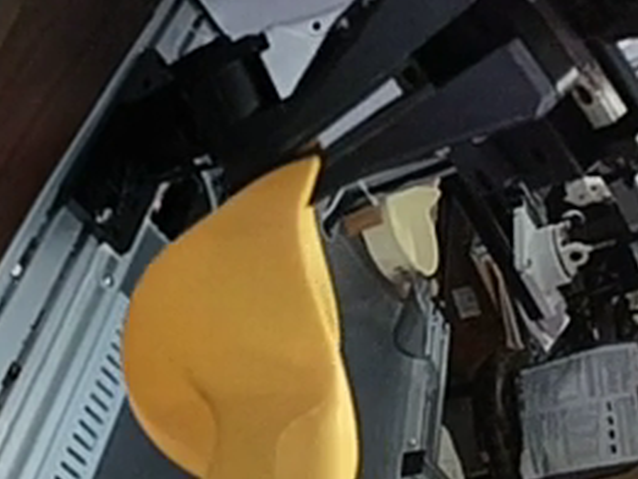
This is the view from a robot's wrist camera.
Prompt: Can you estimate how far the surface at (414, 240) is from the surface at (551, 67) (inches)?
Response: 28.9 inches

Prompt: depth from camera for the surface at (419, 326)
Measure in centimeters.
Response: 92.2 centimeters

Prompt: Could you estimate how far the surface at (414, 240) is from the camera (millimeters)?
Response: 933 millimeters

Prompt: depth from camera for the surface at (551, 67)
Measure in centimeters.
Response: 20.2 centimeters

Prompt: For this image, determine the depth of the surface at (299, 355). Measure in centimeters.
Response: 13.6 centimeters

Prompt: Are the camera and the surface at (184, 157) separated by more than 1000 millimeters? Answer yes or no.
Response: No

